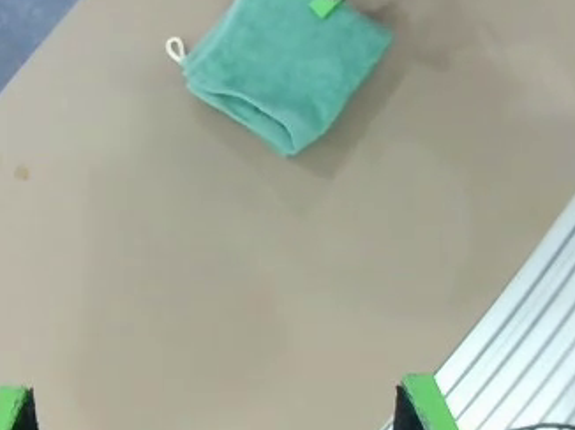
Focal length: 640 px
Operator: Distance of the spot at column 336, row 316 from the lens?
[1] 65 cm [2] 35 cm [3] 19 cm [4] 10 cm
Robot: 1
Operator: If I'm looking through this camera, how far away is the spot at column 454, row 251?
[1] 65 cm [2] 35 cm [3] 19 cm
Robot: 1
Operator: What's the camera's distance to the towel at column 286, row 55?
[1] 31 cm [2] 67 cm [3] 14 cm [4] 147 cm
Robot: 2
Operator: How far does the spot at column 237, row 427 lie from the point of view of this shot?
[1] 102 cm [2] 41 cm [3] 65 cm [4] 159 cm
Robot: 3
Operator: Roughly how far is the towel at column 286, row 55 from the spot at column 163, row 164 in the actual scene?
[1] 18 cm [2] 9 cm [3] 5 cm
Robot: 1
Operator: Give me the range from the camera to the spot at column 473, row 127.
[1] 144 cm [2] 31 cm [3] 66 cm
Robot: 3
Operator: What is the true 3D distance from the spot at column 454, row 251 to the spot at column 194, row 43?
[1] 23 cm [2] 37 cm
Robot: 2
